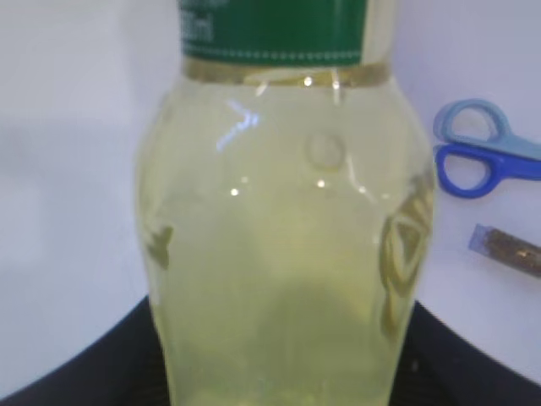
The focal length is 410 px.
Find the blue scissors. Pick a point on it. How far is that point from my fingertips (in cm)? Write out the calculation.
Where the fingertips would meet: pixel (278, 298), depth ≈ 12.0 cm
Blue scissors: pixel (508, 156), depth ≈ 22.1 cm
Ahead = object depth - fingertip depth = 22.1 - 12.0 = 10.1 cm
Right of the fingertips ≈ 12.3 cm
Down from the fingertips ≈ -4.9 cm
Total distance = √(ahead² + right² + down²) = √(10.1² + 12.3² + (-4.9)²) = 16.7 cm
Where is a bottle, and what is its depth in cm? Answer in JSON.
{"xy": [284, 89], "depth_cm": 25.4}
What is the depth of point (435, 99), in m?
0.235
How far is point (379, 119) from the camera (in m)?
0.243
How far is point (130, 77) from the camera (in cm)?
24.3
